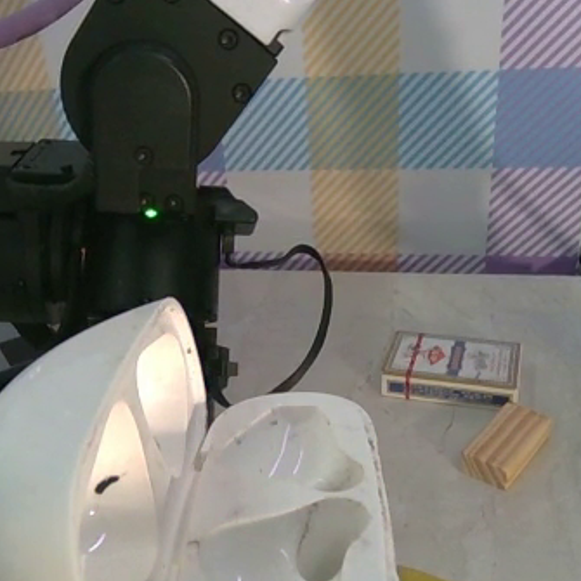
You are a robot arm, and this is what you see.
closest to lens, the charging case or the wooden block @ (515,436)	the charging case
range the charging case @ (127,522) to the wooden block @ (515,436)	14 inches
